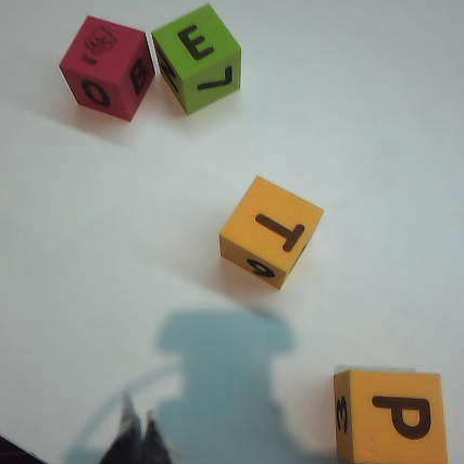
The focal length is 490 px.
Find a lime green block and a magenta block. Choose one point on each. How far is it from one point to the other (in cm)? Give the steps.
Lime green block: pixel (199, 53), depth ≈ 37.0 cm
Magenta block: pixel (108, 70), depth ≈ 37.1 cm
Difference across the image ≈ 6.9 cm
Depth difference = 37.1 - 37.0 = 0.1 cm
Straight-line distance = sqrt(difference across the image^2 + depth difference^2) = sqrt(6.9^2 + 0.1^2) = 6.9 cm
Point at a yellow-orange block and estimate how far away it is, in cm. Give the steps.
Pixel: (390, 412)
Edge pixels: (390, 372), (390, 463)
Apparent span = 463 - 372 = 91 px
True span ≈ 4.8 cm
Depth = focal length * true span / apparent span = 490 * 4.8 / 91 = 25.8 cm
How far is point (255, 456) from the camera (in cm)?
32.1
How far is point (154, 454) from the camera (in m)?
0.086
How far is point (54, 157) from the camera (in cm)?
40.8
